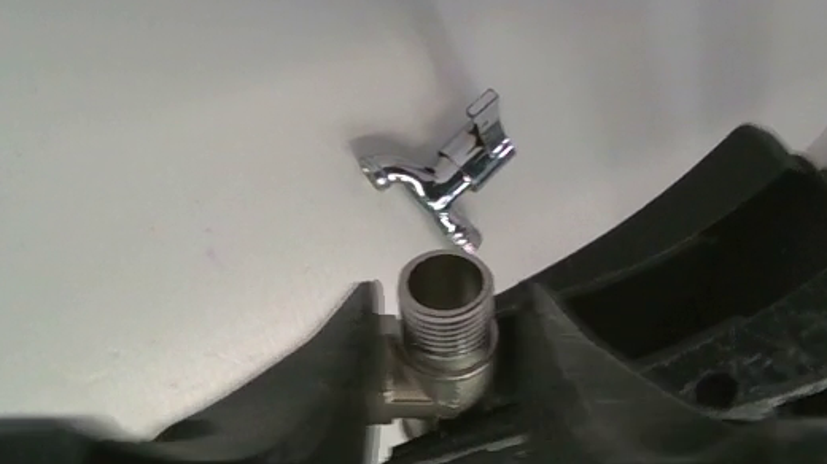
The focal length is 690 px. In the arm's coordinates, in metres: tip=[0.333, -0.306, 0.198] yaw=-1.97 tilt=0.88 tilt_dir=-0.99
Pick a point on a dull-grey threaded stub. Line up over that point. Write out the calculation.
Dull-grey threaded stub: at (446, 326)
Where the gripper would land: (451, 296)
Error right in the image ≈ -0.008 m
Error up in the image ≈ -0.001 m
Image right, in the arm's axes = (cos(yaw), sin(yaw)) = (cos(-1.97), sin(-1.97)) = (-0.389, -0.921)
Image up, in the arm's axes = (-sin(yaw), cos(yaw)) = (0.921, -0.389)
Move = error right × image right + error up × image up = -0.008 × (-0.389, -0.921) + (-0.001) × (0.921, -0.389) = (0.002, 0.008) m
Goal = tip + move = (0.333, -0.306) + (0.002, 0.008) = (0.335, -0.298) m
Distance to move = √(0.002² + 0.008²) = 0.008 m
Already lined up (within 0.02 m)? 0.008 < 0.02, so yes
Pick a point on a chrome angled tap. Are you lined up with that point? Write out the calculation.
Chrome angled tap: at (441, 166)
Where the gripper would land: (451, 296)
Error right in the image ≈ 0.105 m
Error up in the image ≈ 0.005 m
Image right, in the arm's axes = (cos(yaw), sin(yaw)) = (cos(-1.97), sin(-1.97)) = (-0.389, -0.921)
Image up, in the arm's axes = (-sin(yaw), cos(yaw)) = (0.921, -0.389)
Move = error right × image right + error up × image up = 0.105 × (-0.389, -0.921) + 0.005 × (0.921, -0.389) = (-0.036, -0.099) m
Goal = tip + move = (0.333, -0.306) + (-0.036, -0.099) = (0.297, -0.405) m
Distance to move = √((-0.036)² + (-0.099)²) = 0.105 m
Lined up (within 0.02 m)? 0.105 ≥ 0.02, so no
